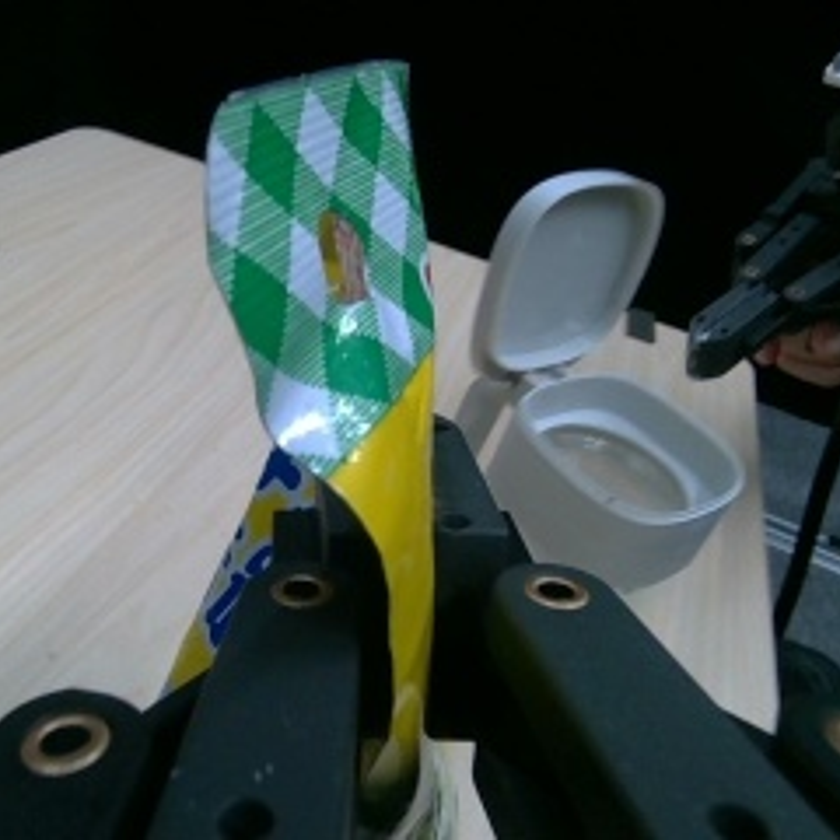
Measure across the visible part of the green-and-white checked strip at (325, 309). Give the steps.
Real span ≈ 3.8 cm
Opposite edges: (296, 79), (344, 458)
Span in pixels = √((344 - 296)² + (458 - 79)²) = 382 px
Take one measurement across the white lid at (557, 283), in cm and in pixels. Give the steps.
Real span ≈ 7.9 cm
Opposite edges: (521, 371), (607, 168)
Span in pixels = √((607 - 521)² + (371 - 168)²) = 220 px
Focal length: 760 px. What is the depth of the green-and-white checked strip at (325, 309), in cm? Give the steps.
Depth = focal length · real span / span in pixels = 760 · 3.8 / 382 = 7.6 cm
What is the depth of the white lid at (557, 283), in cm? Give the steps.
Depth = focal length · real span / span in pixels = 760 · 7.9 / 220 = 27.3 cm
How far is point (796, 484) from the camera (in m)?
1.58
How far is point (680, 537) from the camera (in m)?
0.26
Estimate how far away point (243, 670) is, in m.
0.06
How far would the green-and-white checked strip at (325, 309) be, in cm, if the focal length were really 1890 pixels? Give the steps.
Depth = focal length · real span / span in pixels = 1890 · 3.8 / 382 = 18.8 cm
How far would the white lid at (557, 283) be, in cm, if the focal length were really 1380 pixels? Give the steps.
Depth = focal length · real span / span in pixels = 1380 · 7.9 / 220 = 49.6 cm
